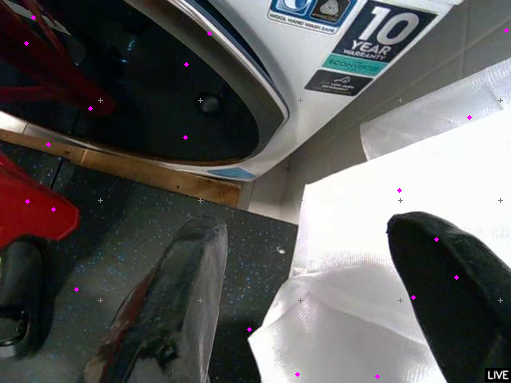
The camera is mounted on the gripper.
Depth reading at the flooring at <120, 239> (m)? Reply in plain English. The flooring at <120, 239> is at a depth of 0.606 metres.
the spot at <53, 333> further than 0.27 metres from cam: Yes
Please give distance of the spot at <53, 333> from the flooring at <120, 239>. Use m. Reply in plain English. As the crow flies, the spot at <53, 333> to the flooring at <120, 239> is 0.188 metres.
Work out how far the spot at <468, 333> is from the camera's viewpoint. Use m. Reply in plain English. The spot at <468, 333> lies at roughly 0.068 metres from the camera.
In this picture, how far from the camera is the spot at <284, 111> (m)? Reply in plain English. The distance from the camera to the spot at <284, 111> comes out to 0.257 metres.
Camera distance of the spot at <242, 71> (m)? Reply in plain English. The z-distance from the camera to the spot at <242, 71> is 0.210 metres.
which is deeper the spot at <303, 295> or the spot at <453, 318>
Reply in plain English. From the camera's viewpoint, the farther of the spot at <303, 295> and the spot at <453, 318> is the spot at <303, 295>.
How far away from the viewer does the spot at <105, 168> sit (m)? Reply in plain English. The spot at <105, 168> lies at roughly 0.662 metres from the camera.
